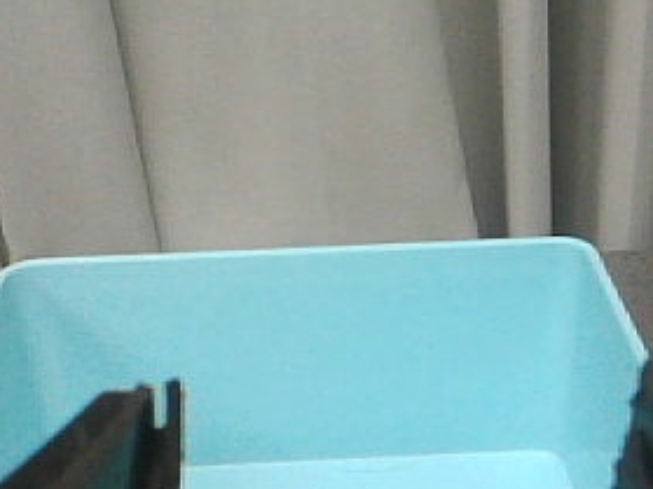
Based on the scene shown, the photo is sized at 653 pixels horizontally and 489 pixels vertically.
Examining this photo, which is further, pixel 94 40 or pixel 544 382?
pixel 94 40

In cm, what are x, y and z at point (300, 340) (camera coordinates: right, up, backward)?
(-1.1, -4.0, -48.1)

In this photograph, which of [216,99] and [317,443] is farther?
[216,99]

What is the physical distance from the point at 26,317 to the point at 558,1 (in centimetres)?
36.3

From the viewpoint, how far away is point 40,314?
475 millimetres

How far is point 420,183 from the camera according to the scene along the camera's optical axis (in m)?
0.669

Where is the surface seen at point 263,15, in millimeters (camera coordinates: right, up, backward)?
(-35, 128, -636)

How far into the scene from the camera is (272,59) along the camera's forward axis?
0.645m

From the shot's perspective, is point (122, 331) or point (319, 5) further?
point (319, 5)

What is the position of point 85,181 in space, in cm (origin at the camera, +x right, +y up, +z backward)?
(-13.6, 3.6, -65.6)

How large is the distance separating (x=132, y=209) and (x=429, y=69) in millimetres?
189

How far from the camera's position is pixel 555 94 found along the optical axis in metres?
0.688

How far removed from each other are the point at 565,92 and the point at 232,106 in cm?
20.1

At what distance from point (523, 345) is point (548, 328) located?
1.3cm

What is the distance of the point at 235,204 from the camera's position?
0.689 m

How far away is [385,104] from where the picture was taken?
25.36 inches

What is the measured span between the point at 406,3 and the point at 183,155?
0.161m

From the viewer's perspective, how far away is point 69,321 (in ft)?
1.569

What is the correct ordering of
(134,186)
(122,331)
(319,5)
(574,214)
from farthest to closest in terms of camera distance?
(574,214) > (134,186) > (319,5) > (122,331)

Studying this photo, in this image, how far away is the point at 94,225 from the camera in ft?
2.204

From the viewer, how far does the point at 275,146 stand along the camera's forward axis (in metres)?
0.667

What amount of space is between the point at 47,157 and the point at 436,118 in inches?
8.64

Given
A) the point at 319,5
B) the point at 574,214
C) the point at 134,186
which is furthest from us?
the point at 574,214
